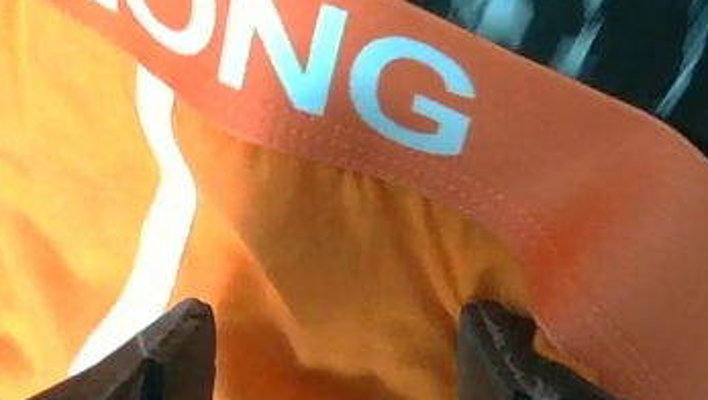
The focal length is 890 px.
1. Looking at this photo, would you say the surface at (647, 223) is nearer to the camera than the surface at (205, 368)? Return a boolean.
True
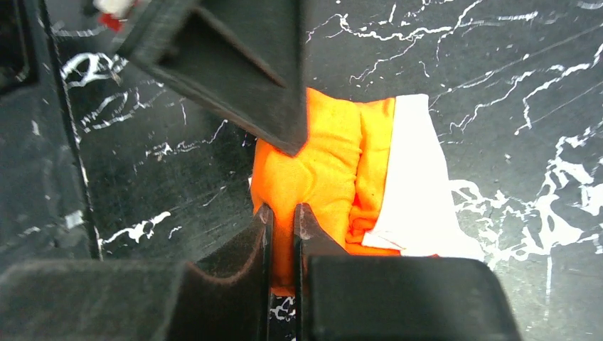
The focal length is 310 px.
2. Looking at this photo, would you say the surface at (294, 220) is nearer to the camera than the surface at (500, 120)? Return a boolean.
True
